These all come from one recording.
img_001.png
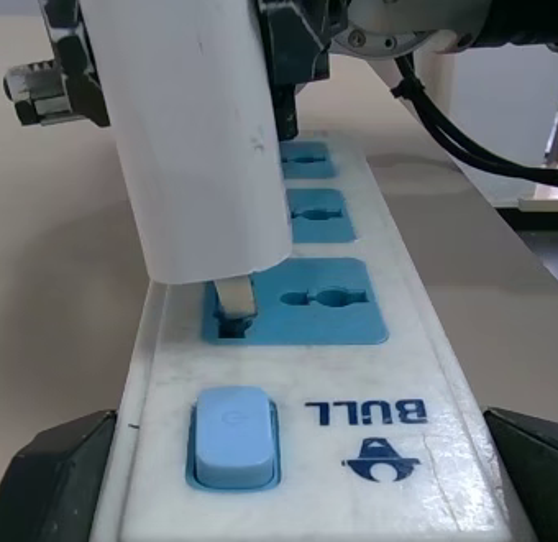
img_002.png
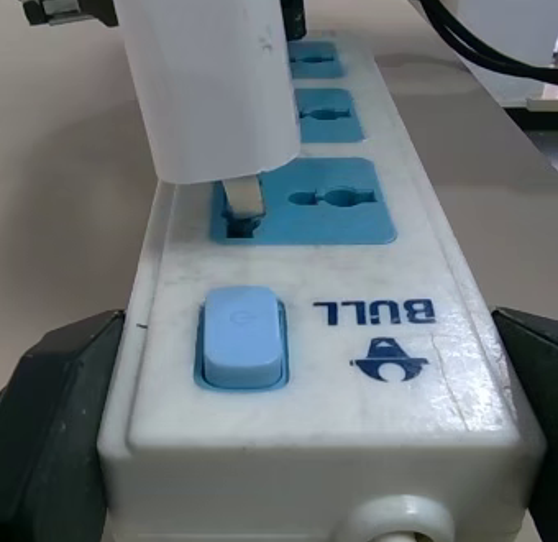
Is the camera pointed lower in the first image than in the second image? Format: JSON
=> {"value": "no"}
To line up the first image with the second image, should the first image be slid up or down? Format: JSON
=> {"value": "up"}
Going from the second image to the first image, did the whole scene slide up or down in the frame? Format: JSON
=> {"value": "down"}
